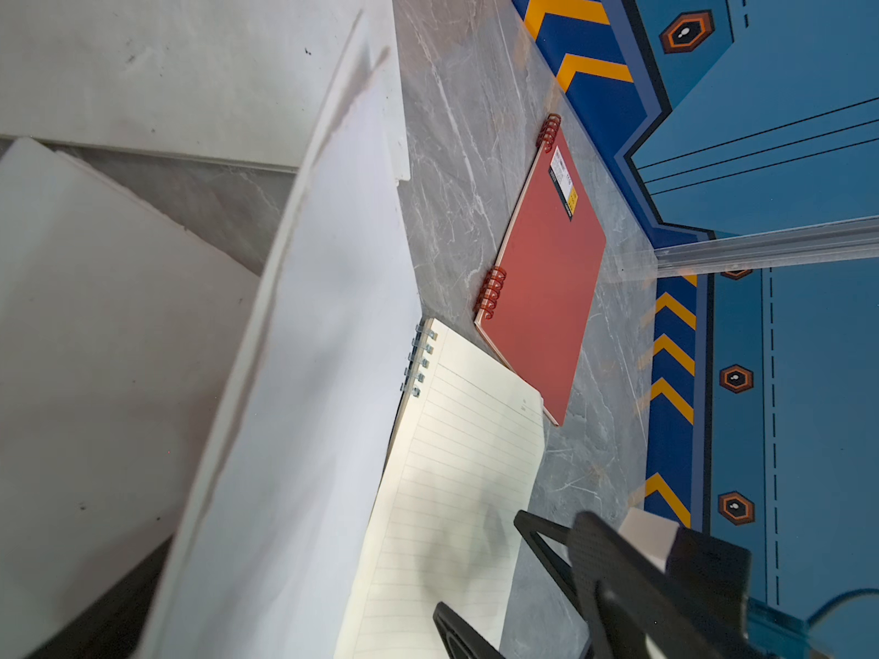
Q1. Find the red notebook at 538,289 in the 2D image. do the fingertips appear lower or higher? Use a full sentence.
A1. In the 2D image, the fingertips appear lower than the red notebook at 538,289.

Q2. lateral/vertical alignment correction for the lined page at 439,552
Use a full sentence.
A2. The in-plane displacement between the gripper axis and the lined page at 439,552 amounts to 1.2 inches to the right and 6.7 inches down.

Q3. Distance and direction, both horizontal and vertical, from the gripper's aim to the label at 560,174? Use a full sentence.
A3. Pointing the fingers straight at the label at 560,174 calls for a shift of 7.2 inches to the right and 1.7 inches up.

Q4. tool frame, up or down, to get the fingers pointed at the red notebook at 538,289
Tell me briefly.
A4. It's down.

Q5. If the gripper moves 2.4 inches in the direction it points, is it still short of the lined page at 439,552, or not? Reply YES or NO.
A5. YES

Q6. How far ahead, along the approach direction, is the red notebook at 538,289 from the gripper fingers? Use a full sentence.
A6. The fingertips would draw even with the red notebook at 538,289 after a forward move of 11.3 inches.

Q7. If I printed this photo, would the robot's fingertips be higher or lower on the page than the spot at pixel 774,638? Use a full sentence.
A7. In the photo, the robot's fingertips appear higher than the spot at pixel 774,638.

